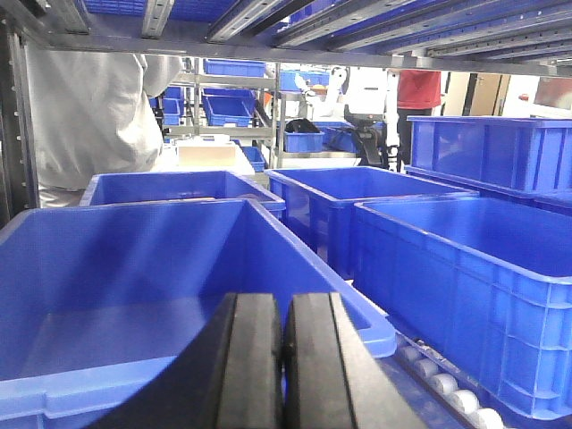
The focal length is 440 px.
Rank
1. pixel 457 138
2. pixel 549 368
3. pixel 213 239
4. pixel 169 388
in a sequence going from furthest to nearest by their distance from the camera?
pixel 457 138 > pixel 213 239 > pixel 549 368 > pixel 169 388

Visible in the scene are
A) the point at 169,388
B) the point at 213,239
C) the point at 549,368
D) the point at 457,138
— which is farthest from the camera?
the point at 457,138

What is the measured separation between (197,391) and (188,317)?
643 millimetres

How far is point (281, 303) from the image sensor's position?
55.8 cm

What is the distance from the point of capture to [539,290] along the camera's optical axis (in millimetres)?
450

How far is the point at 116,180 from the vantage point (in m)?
1.031

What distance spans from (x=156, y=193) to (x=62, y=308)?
421 millimetres

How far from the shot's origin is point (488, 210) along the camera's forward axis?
3.026 feet

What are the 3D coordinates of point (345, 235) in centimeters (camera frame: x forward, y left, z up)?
(80.8, -12.8, -7.5)

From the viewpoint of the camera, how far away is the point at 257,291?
66.6 centimetres

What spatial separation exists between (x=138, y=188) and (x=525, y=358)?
33.07 inches

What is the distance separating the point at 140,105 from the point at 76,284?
608 millimetres

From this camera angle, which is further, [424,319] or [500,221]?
[500,221]

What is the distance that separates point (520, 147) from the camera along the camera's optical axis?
90.0cm

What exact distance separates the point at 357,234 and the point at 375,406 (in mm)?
732

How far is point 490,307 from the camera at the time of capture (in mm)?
508

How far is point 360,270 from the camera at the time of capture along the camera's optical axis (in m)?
0.794

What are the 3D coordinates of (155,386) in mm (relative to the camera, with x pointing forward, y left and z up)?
(76, 20, -33)

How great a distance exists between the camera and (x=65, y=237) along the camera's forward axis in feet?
2.150

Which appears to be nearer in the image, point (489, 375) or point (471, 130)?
point (489, 375)

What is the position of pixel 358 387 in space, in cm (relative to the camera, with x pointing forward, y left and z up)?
(7.7, -1.4, -3.3)

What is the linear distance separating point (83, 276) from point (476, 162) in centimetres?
84.0
